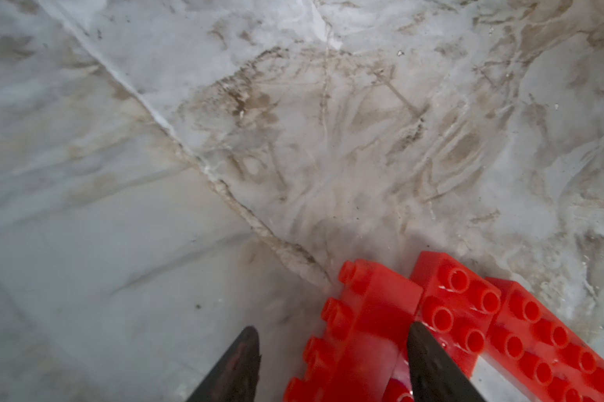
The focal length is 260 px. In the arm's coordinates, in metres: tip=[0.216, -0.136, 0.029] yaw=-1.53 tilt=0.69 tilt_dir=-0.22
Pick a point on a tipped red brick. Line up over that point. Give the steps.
Tipped red brick: pixel (365, 321)
Spot straight below the gripper: (333, 337)
Offset right in the picture ≈ 0.009 m
Offset up in the picture ≈ 0.007 m
Picture right, in the arm's axes = (cos(yaw), sin(yaw)) = (cos(-1.53), sin(-1.53)) = (0.041, -0.999)
Picture up, in the arm's axes = (-sin(yaw), cos(yaw)) = (0.999, 0.041)
Move = offset right × picture right + offset up × picture up = 0.009 × (0.041, -0.999) + 0.007 × (0.999, 0.041) = (0.007, -0.009) m
Target = tip + move = (0.216, -0.136) + (0.007, -0.009) = (0.223, -0.145) m
Length of the move = √(0.007² + (-0.009)²) = 0.011 m
Lined up to begin with (within 0.02 m)? 0.011 < 0.02, so yes
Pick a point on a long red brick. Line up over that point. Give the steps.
Long red brick: pixel (551, 347)
Spot straight below the gripper: (333, 337)
Offset right in the picture ≈ 0.098 m
Offset up in the picture ≈ -0.010 m
Picture right, in the arm's axes = (cos(yaw), sin(yaw)) = (cos(-1.53), sin(-1.53)) = (0.041, -0.999)
Picture up, in the arm's axes = (-sin(yaw), cos(yaw)) = (0.999, 0.041)
Move = offset right × picture right + offset up × picture up = 0.098 × (0.041, -0.999) + (-0.010) × (0.999, 0.041) = (-0.006, -0.098) m
Target = tip + move = (0.216, -0.136) + (-0.006, -0.098) = (0.210, -0.234) m
Length of the move = √((-0.006)² + (-0.098)²) = 0.098 m
Lined up to begin with (within 0.02 m)? 0.098 ≥ 0.02, so no
